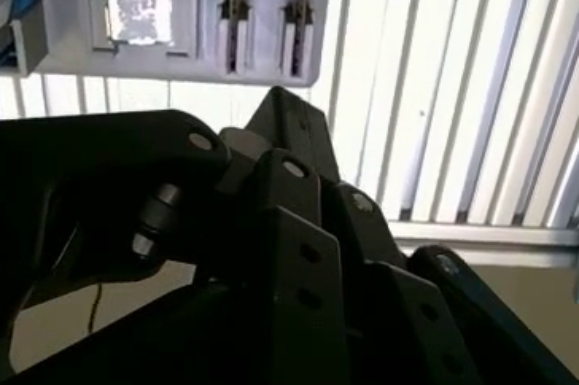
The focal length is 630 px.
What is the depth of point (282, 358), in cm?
7.0
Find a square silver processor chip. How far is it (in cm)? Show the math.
Position in the image: (139, 7)
Edge pixels: (107, 12), (170, 12)
Span in the image = 170 - 107 = 63 px
Physical span ≈ 3.5 cm
Distance = focal length · physical span / span in the image = 630 · 3.5 / 63 = 35.0 cm
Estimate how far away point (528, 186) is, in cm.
43.0
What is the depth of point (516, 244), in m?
0.458
